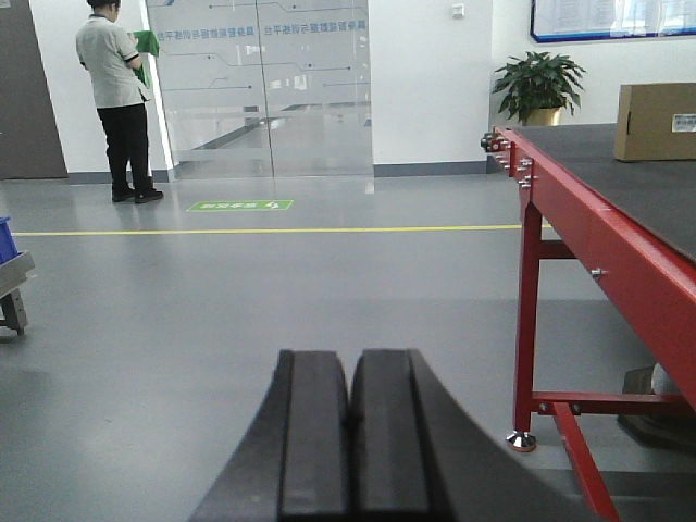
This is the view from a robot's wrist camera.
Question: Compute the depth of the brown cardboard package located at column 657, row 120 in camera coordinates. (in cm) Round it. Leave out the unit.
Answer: 111

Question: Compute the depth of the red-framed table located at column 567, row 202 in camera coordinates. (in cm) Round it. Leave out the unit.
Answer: 96

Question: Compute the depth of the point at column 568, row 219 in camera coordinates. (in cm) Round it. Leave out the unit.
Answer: 97

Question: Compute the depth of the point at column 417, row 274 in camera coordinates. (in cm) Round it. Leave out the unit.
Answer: 250

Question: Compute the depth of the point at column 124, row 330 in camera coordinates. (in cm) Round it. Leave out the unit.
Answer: 215

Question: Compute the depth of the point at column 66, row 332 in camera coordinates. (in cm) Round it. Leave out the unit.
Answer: 216

